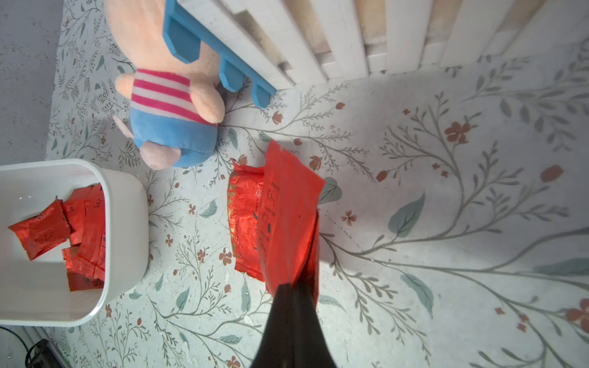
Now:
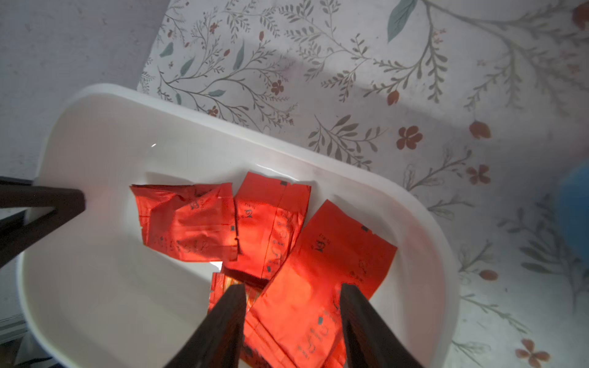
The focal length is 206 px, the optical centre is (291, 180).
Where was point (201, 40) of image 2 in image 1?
[69, 130]
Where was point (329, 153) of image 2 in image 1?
[125, 162]
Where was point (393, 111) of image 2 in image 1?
hidden
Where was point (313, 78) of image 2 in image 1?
[114, 128]
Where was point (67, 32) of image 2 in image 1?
out of view
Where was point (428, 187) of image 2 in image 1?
hidden
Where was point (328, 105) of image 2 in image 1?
[121, 139]
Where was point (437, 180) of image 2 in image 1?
hidden
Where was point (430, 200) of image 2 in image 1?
hidden
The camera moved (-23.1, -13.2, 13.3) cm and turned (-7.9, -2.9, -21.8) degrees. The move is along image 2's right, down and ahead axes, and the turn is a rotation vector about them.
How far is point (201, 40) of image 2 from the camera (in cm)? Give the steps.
In image 1: (69, 130)
Lens distortion: small, but non-square pixels can throw off triangulation
Depth by eye ≈ 27.4 cm
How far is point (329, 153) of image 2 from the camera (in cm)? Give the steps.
In image 1: (125, 162)
Lens distortion: small
Without the rotation = (125, 162) rotated by (7.9, 2.9, 21.8) degrees = (159, 75)
Parallax in x = 159 − 329 = -170 px
Pixels from centre = 159 − 291 = -132 px
Depth = (focal length × move right − pixels from centre × move ahead) / parallax = (206 × (-23.1) − (-132) × 13.3) / (-170) = (-4758.6 − (-1755.6)) / (-170) = -3003 / (-170) = 17.7 cm
